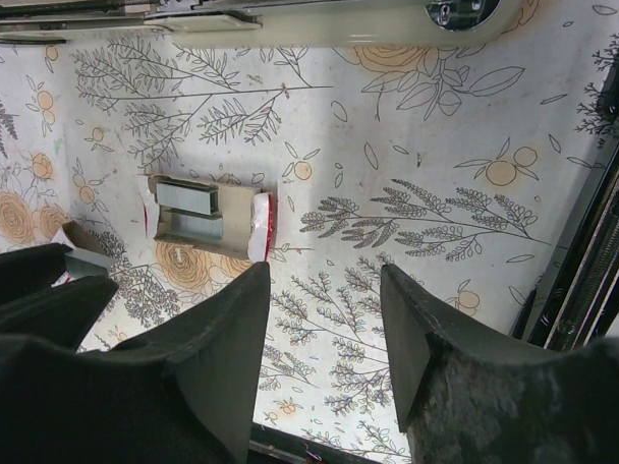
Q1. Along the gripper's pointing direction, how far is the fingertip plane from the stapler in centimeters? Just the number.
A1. 8.7

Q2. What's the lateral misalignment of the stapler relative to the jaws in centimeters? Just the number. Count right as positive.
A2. -4.9

